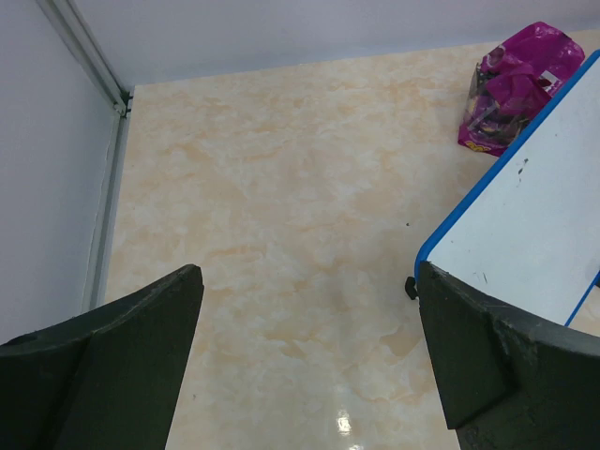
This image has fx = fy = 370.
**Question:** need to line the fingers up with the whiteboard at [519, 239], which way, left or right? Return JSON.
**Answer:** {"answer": "right"}

